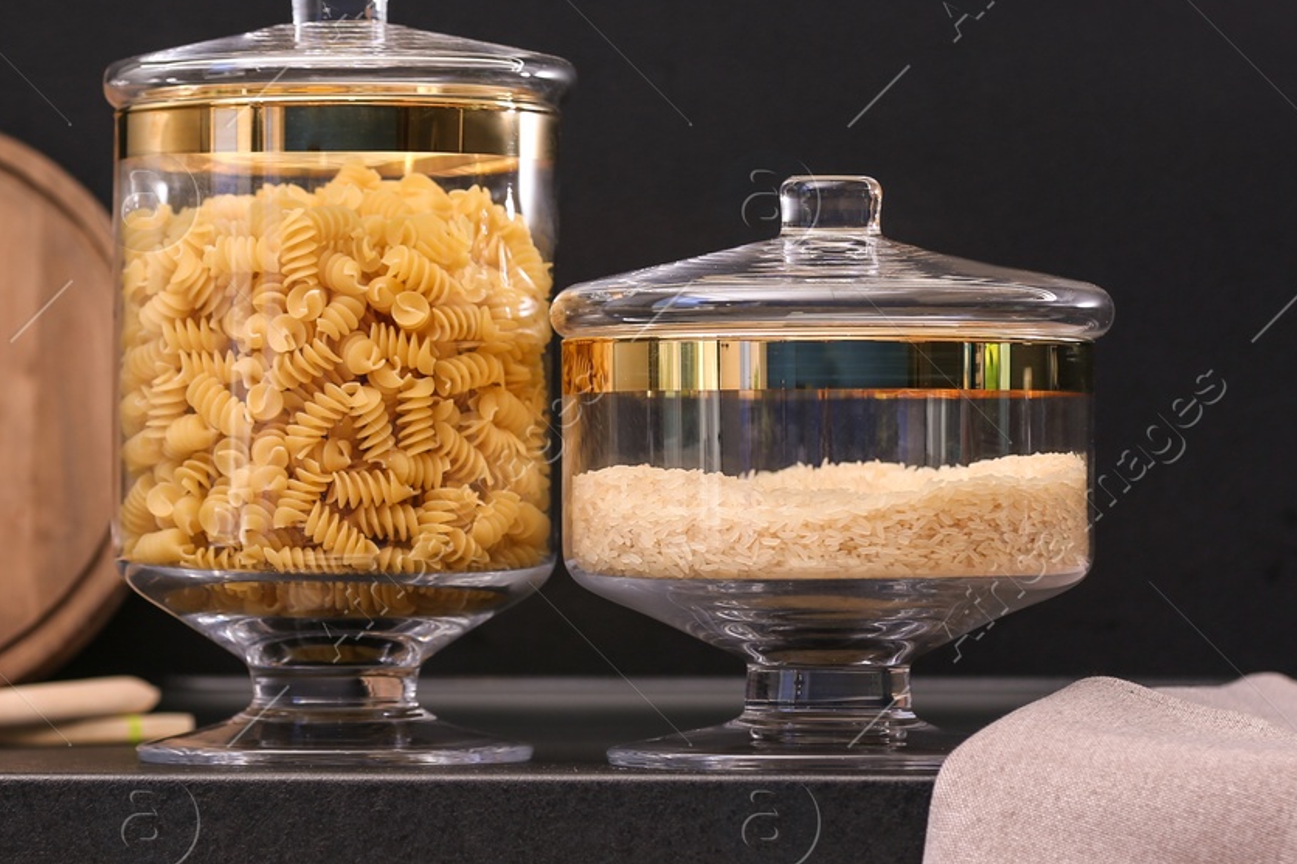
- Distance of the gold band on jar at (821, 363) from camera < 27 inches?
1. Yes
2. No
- 2. No
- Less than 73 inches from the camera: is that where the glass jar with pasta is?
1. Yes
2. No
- 1. Yes
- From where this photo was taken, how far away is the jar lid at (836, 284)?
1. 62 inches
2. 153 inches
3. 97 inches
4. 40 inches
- 4. 40 inches
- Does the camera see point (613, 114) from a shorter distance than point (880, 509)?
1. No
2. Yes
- 1. No
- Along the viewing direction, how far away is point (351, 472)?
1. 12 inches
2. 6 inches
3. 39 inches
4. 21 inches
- 3. 39 inches
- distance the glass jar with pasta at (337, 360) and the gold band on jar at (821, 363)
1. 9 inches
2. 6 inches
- 2. 6 inches
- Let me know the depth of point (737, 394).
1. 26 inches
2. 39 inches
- 2. 39 inches
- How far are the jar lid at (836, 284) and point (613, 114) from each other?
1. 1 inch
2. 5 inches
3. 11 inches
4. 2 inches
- 3. 11 inches
